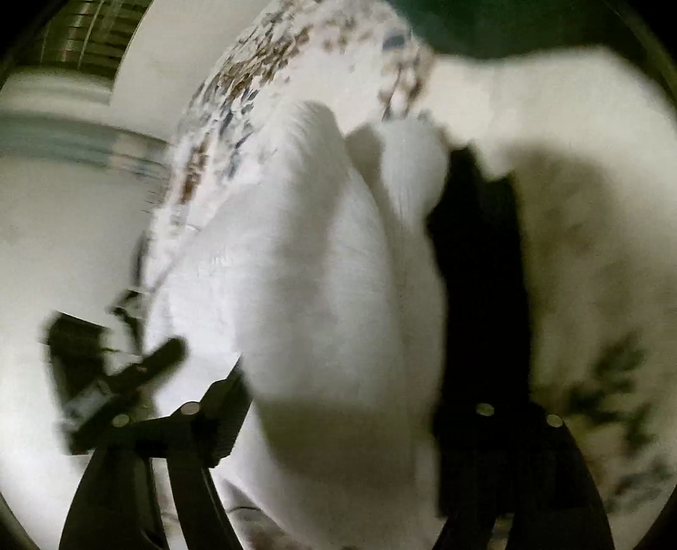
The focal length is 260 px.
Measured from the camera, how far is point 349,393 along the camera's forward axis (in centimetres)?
9.1

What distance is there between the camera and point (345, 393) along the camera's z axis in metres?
0.092

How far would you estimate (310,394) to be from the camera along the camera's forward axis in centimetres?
9.3

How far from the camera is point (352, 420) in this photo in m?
0.088

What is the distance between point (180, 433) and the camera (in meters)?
0.061

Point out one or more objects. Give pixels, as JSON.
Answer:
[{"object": "black cloth", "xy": [482, 262]}]

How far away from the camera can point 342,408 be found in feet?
0.296

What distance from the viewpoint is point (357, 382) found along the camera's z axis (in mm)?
92

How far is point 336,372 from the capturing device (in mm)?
94
